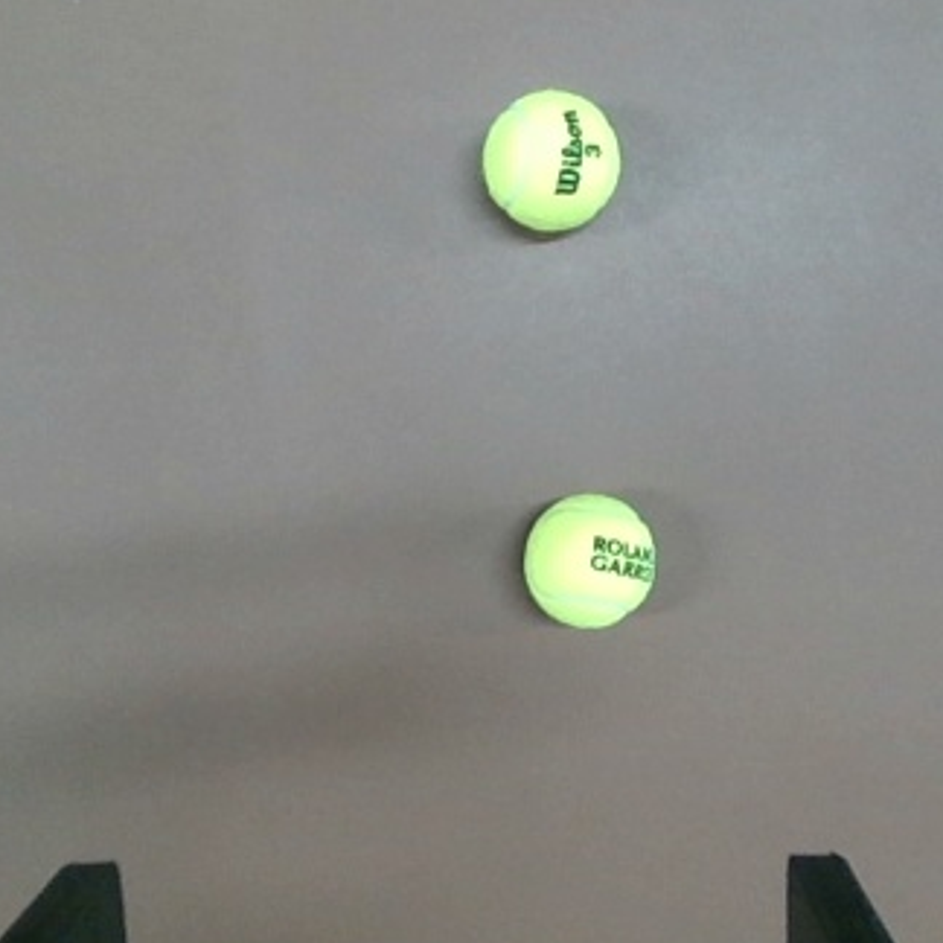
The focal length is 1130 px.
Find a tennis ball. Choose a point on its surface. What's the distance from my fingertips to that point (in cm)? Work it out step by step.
Where the fingertips would meet: pixel (456, 877), depth ≈ 16.4 cm
Tennis ball: pixel (554, 149), depth ≈ 53.9 cm
Ahead = object depth - fingertip depth = 53.9 - 16.4 = 37.5 cm
Right of the fingertips ≈ 2.2 cm
Down from the fingertips ≈ -21.2 cm
Total distance = √(ahead² + right² + down²) = √(37.5² + 2.2² + (-21.2)²) = 43.1 cm
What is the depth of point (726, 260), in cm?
60.2
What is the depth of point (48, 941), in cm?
12.8
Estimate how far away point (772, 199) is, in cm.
59.9
